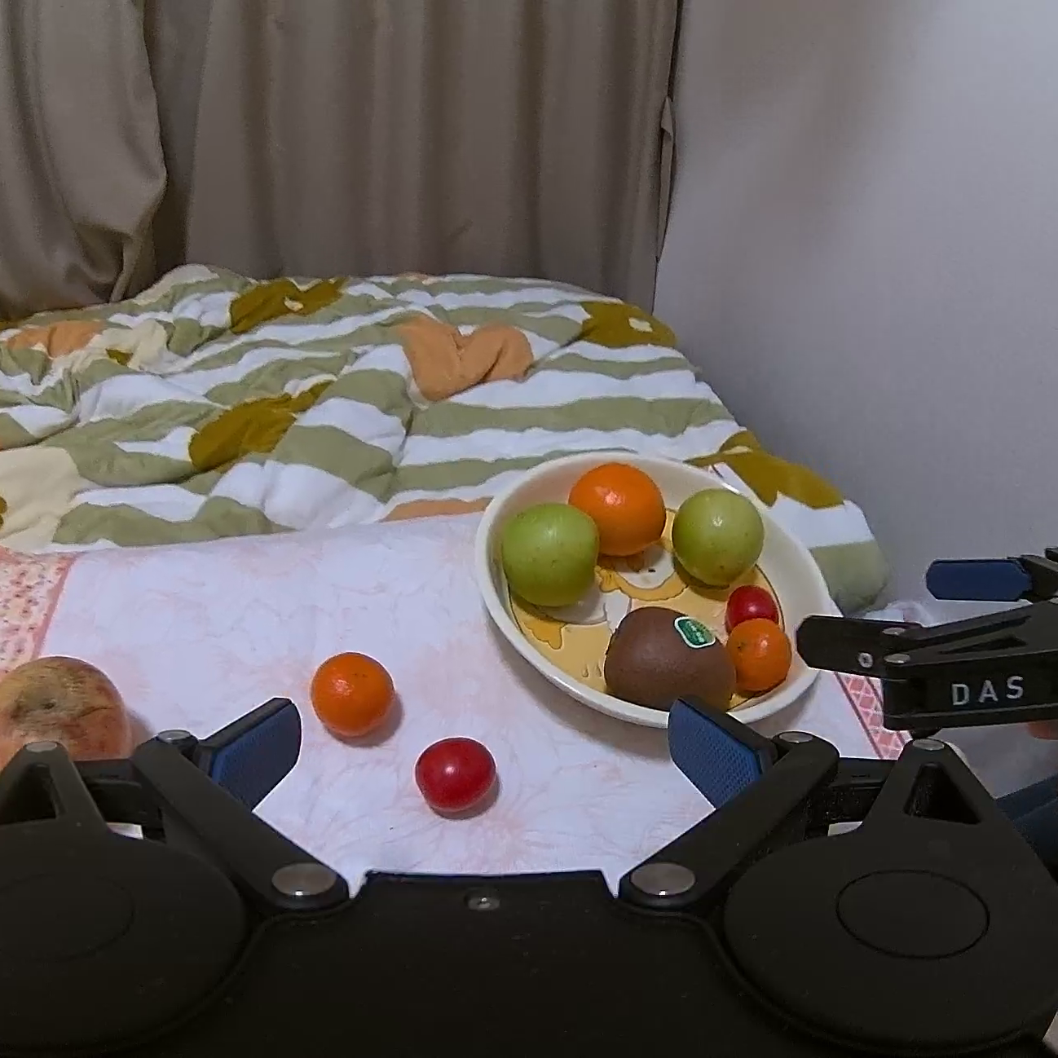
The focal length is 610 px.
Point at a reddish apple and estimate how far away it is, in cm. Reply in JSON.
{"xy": [57, 719], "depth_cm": 19.1}
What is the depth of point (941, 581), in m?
0.225
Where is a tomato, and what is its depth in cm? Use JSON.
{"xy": [455, 773], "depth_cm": 23.5}
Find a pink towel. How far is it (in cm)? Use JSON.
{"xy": [200, 601], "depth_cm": 31.5}
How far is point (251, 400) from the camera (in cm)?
79.7
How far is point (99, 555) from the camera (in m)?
0.333
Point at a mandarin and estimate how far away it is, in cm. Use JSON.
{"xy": [353, 694], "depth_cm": 25.2}
